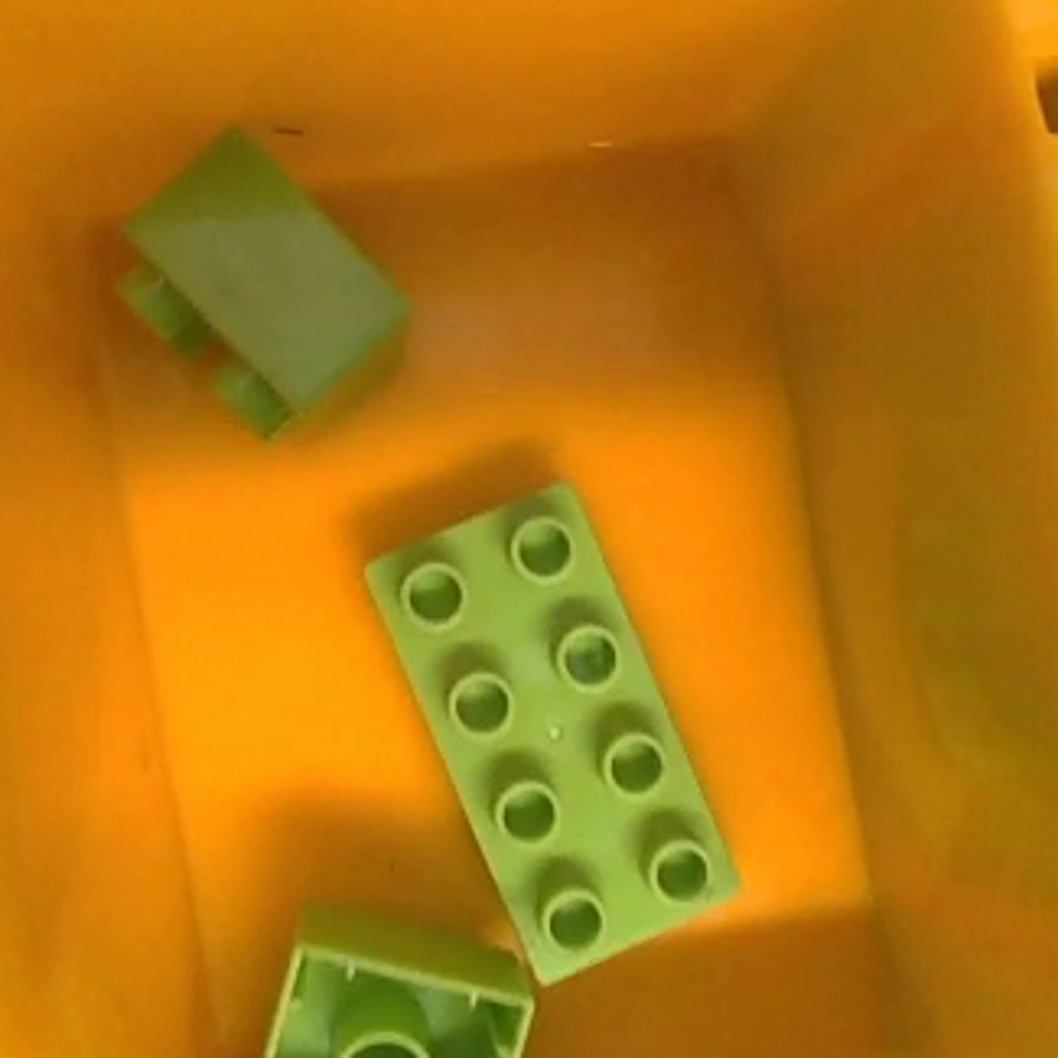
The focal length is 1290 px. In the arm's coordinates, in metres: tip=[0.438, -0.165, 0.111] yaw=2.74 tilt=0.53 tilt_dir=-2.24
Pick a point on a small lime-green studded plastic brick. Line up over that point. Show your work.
Small lime-green studded plastic brick: at (502, 607)
Spot straight below the gripper: (442, 808)
Gap right in the image ≈ 0.008 m
Gap up in the image ≈ 0.028 m
Image right, in the arm's axes = (cos(yaw), sin(yaw)) = (cos(2.74), sin(2.74)) = (-0.920, 0.391)
Image up, in the arm's axes = (-sin(yaw), cos(yaw)) = (-0.391, -0.920)
Move = gap right × image right + gap up × image up = 0.008 × (-0.920, 0.391) + 0.028 × (-0.391, -0.920) = (-0.018, -0.023) m
Goal = tip + move = (0.438, -0.165) + (-0.018, -0.023) = (0.420, -0.188) m
Distance to move = √((-0.018)² + (-0.023)²) = 0.029 m
Already lined up (within 0.02 m)? 0.029 ≥ 0.02, so no
